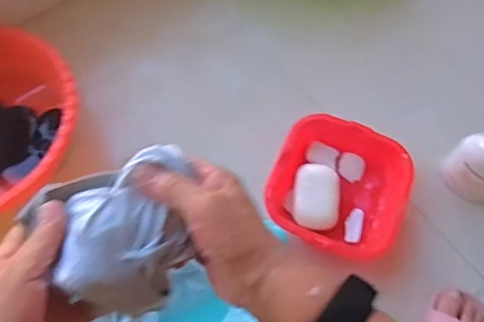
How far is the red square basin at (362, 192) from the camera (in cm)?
74.0
